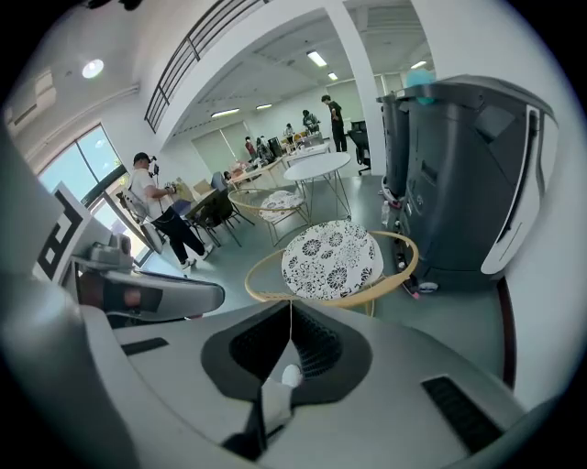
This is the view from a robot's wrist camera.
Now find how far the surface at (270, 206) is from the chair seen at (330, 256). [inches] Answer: Around 25.8 inches.
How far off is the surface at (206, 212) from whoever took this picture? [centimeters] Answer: About 123.0 centimeters from the camera.
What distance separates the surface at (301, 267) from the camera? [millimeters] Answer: Somewhere near 574 millimeters.
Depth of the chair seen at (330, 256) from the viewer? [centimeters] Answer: It's about 58.0 centimeters away.
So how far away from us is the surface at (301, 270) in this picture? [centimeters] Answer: Its depth is about 56.3 centimeters.
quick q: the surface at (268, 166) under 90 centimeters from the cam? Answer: no
